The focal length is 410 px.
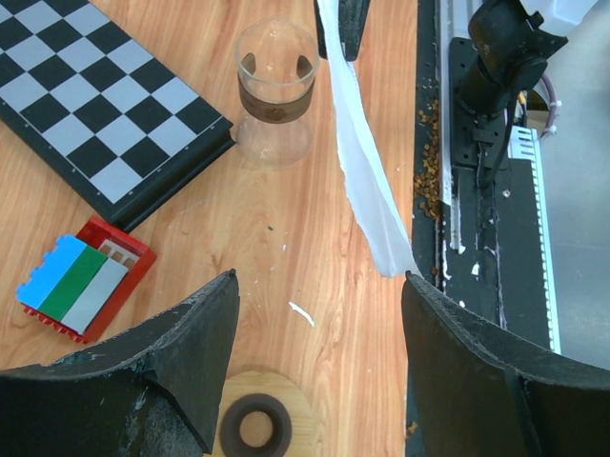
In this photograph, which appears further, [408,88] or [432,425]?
[408,88]

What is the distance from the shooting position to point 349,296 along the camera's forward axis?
16.70 inches

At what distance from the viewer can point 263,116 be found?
392mm

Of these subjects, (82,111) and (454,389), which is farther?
(82,111)

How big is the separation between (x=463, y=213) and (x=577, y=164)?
0.18 m

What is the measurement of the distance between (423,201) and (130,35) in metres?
0.39

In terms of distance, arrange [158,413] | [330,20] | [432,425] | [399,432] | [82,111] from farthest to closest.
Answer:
[82,111]
[399,432]
[330,20]
[432,425]
[158,413]

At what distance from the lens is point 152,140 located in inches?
16.78

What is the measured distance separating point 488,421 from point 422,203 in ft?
1.41

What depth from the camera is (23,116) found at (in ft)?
1.39

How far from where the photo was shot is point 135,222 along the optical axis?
423 mm

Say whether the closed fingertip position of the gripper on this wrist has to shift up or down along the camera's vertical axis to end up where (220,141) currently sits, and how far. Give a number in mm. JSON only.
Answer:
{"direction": "up", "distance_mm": 114}

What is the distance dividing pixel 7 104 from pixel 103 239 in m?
0.18

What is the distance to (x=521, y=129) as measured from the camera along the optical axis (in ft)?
1.71

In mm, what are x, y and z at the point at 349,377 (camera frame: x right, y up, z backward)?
(43, -145, -396)

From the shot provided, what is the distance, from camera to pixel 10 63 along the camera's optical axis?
1.453ft

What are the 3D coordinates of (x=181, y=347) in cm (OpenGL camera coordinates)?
(-2.6, -2.5, -8.7)

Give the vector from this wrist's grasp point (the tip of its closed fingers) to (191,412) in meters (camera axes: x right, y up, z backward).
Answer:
(-0.031, -0.023, 0.055)

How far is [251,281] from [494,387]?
1.197ft

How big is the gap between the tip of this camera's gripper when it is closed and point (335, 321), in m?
0.28

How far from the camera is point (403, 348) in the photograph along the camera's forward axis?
41.0 cm

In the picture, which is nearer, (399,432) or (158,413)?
(158,413)

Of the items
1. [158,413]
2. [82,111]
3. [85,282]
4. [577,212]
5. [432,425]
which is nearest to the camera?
[158,413]

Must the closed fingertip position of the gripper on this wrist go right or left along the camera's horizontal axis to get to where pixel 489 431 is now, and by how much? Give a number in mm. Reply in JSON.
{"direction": "right", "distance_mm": 27}

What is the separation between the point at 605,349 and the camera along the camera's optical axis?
424mm

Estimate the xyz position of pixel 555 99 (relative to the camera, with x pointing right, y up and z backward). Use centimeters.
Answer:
(32.9, 17.0, -52.5)

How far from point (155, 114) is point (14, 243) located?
0.615 ft
